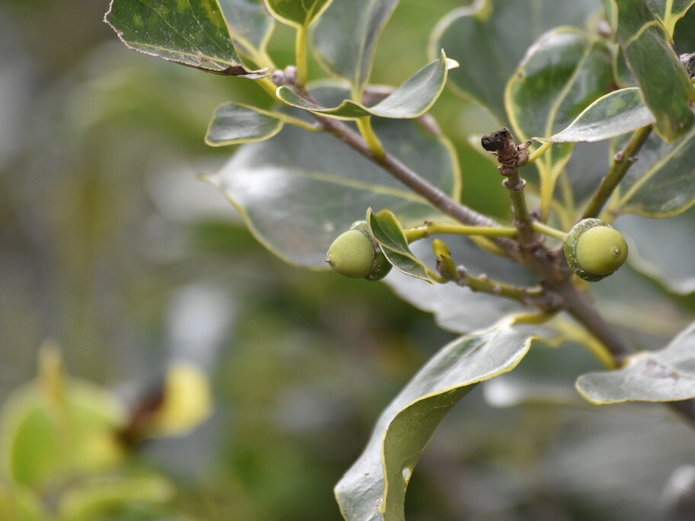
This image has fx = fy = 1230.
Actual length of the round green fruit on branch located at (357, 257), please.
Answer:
1.2 cm
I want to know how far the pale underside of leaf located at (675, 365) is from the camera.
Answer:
26.6 cm
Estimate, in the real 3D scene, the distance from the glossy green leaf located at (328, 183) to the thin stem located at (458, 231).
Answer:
5.7 cm
